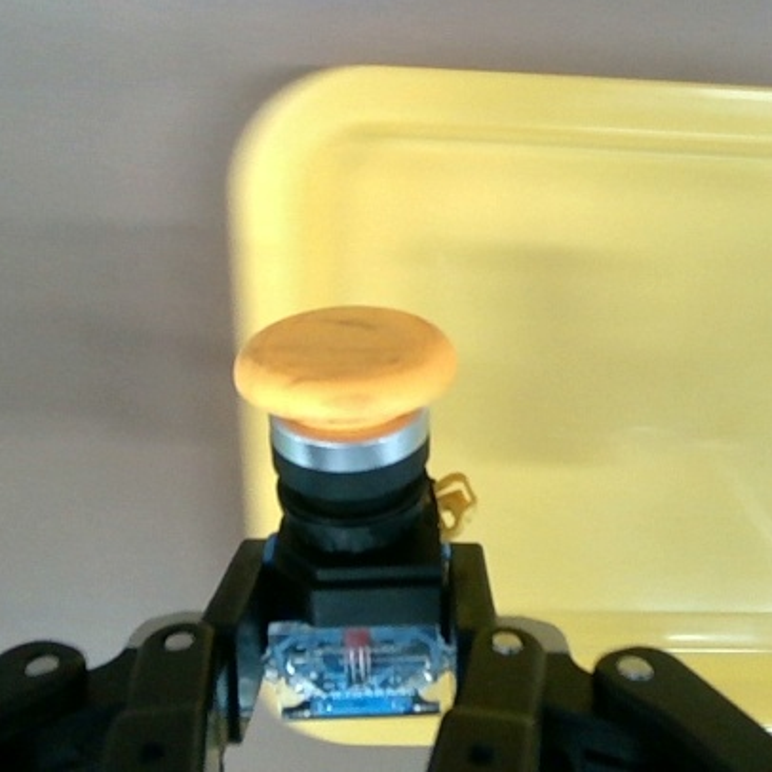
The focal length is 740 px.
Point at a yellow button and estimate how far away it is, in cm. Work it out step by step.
Location: (341, 371)
Opposite edges: (234, 372), (453, 372)
Size in pixels = 453 − 234 = 219 px
True size ≈ 3.7 cm
Depth = focal length × true size ÷ size in pixels = 740 × 3.7 ÷ 219 = 12.5 cm
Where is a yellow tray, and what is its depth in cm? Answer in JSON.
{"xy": [725, 307], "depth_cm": 25.0}
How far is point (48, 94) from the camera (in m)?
0.215
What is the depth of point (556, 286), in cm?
24.5
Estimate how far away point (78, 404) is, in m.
0.260
